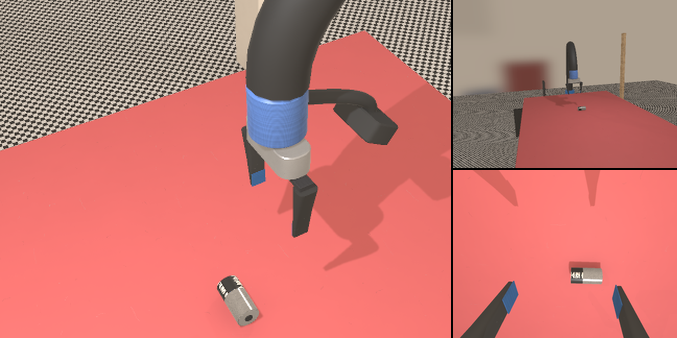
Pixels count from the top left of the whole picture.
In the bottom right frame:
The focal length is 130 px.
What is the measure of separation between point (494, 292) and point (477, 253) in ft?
0.310

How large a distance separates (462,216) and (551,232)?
124 mm

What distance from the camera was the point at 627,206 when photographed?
0.163 m

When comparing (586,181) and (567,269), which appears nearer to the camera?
(586,181)

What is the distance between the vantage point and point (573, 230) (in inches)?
7.39

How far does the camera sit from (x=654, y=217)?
0.551 feet

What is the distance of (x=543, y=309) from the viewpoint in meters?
0.297

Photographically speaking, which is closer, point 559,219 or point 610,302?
point 559,219

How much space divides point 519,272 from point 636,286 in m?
0.219

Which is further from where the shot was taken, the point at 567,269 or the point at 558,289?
the point at 558,289

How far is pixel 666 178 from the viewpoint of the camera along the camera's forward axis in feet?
0.465

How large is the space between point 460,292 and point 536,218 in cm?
23.2

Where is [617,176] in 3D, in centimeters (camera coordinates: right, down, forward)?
(6.2, -9.1, 14.6)

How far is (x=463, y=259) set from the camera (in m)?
0.232

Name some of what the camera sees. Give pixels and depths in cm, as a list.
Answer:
- battery (586, 275): 20.4 cm

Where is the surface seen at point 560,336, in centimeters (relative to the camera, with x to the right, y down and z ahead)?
(-1.0, 21.8, 35.9)

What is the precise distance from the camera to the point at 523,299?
0.282 metres

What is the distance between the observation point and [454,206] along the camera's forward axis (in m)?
0.181
